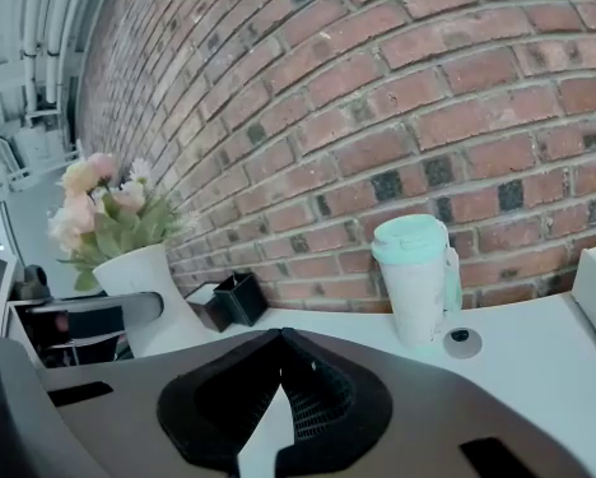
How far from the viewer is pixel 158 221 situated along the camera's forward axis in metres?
0.156

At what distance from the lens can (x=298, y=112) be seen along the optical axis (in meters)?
0.280

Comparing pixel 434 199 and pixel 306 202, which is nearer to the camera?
pixel 434 199

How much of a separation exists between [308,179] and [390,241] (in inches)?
7.10

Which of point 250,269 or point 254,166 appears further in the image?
point 250,269

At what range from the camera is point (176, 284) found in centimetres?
85.1

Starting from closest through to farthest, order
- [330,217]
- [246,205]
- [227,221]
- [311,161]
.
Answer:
[311,161], [330,217], [246,205], [227,221]

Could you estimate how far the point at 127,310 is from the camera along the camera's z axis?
11.2 cm

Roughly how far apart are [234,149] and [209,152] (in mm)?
83

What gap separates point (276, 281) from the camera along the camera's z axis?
472 millimetres

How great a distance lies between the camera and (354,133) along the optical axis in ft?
0.857

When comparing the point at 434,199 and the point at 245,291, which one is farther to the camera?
the point at 245,291

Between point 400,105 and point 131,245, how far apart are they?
1.161 feet

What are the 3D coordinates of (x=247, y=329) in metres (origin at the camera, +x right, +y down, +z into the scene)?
(-0.126, 0.233, 0.456)

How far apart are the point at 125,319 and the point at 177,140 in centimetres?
49.6

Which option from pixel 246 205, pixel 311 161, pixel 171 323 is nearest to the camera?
pixel 171 323

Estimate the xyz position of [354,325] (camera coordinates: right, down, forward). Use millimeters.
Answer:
(112, 167, 352)

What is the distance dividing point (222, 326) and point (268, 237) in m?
0.291

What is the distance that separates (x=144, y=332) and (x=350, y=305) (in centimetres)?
37.0

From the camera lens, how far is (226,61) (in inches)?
11.08

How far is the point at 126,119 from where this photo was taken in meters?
0.504

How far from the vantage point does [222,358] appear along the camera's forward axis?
68 millimetres

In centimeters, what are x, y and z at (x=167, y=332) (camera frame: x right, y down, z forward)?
(-11.5, 8.4, 13.9)
